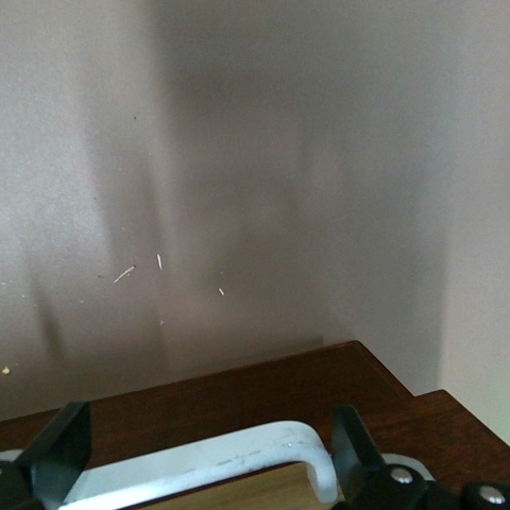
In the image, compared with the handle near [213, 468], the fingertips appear higher.
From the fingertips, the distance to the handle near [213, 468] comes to 3.1 cm.
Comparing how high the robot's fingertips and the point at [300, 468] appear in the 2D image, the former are higher.
